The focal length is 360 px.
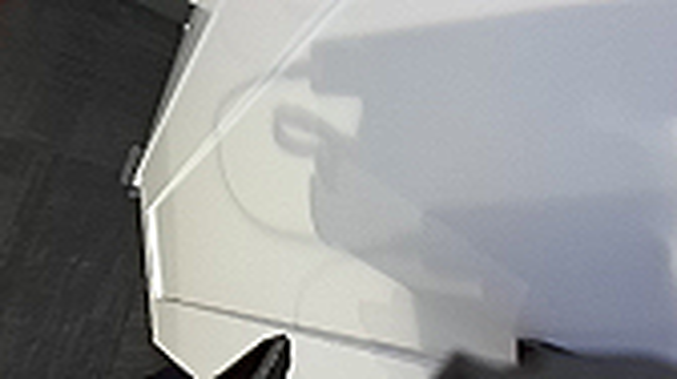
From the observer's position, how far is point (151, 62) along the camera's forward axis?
102.8 centimetres

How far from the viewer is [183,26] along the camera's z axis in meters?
1.11

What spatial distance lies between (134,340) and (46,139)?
1.722 ft

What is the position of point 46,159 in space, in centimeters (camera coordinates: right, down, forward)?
(-67.4, -9.5, 84.2)

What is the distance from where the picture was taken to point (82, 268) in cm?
84.1

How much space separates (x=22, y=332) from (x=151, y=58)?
29.56 inches

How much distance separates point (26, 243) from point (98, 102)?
38.1cm

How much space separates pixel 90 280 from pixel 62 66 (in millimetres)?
538

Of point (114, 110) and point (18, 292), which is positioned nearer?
point (18, 292)

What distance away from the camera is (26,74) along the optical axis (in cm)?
85.3

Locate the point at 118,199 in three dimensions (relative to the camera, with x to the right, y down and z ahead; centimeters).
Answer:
(-54.4, 0.0, 91.0)

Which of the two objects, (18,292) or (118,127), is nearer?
(18,292)

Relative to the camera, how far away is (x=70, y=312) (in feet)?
2.67

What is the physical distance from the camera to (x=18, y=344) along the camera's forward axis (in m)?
0.75

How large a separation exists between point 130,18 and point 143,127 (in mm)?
326

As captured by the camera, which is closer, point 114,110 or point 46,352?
point 46,352

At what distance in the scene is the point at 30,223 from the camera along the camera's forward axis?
805 mm

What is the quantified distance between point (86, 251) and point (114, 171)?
0.687 feet

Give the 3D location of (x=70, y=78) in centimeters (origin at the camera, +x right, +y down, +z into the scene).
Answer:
(-66.4, -30.5, 90.5)

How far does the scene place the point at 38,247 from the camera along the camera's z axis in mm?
804

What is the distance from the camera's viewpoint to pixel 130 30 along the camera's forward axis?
1.01 m
